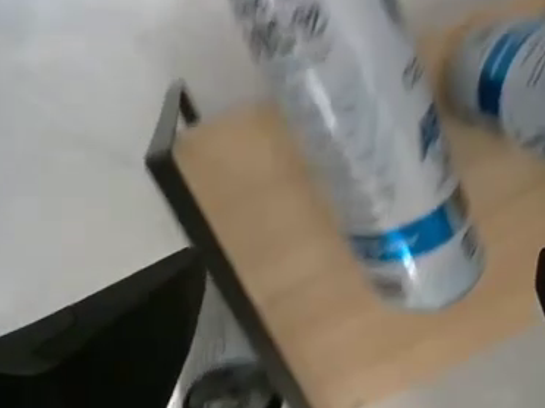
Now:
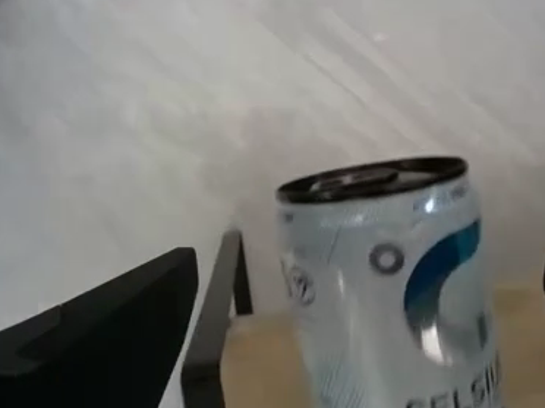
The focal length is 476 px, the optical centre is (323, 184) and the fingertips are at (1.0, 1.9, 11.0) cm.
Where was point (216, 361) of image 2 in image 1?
[171, 155]
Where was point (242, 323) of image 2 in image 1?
[192, 132]
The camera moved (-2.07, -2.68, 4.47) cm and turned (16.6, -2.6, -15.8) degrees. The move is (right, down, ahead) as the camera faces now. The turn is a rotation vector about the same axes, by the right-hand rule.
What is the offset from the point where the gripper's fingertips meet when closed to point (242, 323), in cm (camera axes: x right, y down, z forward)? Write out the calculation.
In image 1: (192, 132)
Lens distortion: small
With the camera's turn undone = (192, 132) rotated by (-16.6, 2.6, 15.8) degrees = (215, 238)
Shift in y = 238 - 323 = -85 px
Pixels from centre = 238 - 184 = 54 px
Depth = (focal length * move down - pixels from centre * move ahead) / shift = (476 * (-2.68) - 54 * 4.47) / (-85) = (-1275.68 - 241.38) / (-85) = -1517.06 / (-85) = 17.8 cm
Right of the camera = (x - centre x) * depth / focal length = (242 - 323) * 17.8 / 476 = -3.0 cm
Down from the camera = (y - centre y) * depth / focal length = (323 - 184) * 17.8 / 476 = 5.2 cm
Offset = (right, down, depth) - fingertips = (-3.0, 5.2, 17.8) - (1.0, 1.9, 11.0) = (-4.0, 3.3, 6.8) cm
Is that point where the fingertips would close? no
